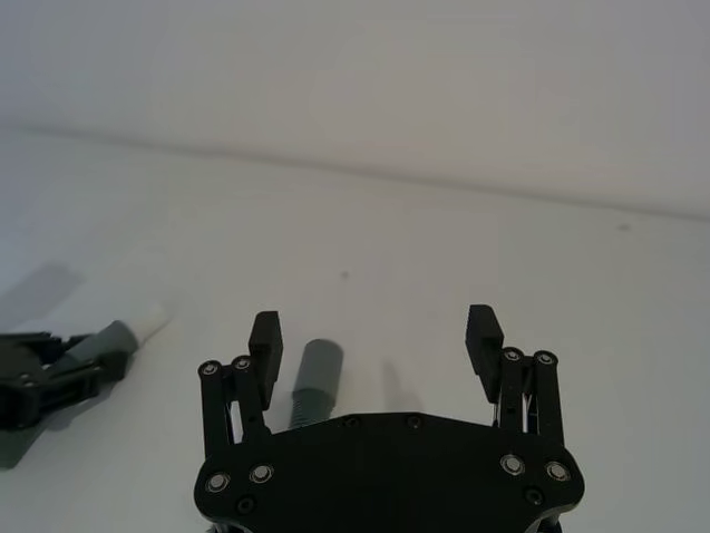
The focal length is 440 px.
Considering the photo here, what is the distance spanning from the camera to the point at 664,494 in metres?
0.27

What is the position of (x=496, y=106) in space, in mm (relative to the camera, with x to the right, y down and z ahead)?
(140, -158, 430)

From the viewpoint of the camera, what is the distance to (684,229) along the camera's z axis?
1.545 feet

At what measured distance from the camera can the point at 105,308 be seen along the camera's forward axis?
0.38m

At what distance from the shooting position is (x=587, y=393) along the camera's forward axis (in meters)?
0.32

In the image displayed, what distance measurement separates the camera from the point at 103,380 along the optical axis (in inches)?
11.76

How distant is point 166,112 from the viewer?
512 mm

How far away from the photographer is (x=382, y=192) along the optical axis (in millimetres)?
518

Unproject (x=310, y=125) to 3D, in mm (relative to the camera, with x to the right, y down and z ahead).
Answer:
(-49, -156, 485)

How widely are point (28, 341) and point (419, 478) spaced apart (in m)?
0.29

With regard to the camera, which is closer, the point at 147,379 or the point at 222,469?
the point at 222,469

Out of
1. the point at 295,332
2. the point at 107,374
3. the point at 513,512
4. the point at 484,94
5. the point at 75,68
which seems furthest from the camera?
the point at 75,68

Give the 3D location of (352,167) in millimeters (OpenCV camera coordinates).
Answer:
(-3, -115, 511)

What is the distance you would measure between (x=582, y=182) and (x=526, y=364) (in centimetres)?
38.6

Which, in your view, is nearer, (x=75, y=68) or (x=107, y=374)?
(x=107, y=374)

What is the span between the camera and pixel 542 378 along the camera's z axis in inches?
5.57

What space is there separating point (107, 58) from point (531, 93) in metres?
0.45

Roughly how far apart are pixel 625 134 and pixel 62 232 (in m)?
0.58

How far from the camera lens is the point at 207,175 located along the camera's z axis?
543 mm

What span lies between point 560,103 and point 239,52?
0.32 metres

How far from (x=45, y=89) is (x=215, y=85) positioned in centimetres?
22.8

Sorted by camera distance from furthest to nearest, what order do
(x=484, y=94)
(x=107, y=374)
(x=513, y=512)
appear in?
(x=484, y=94) → (x=107, y=374) → (x=513, y=512)
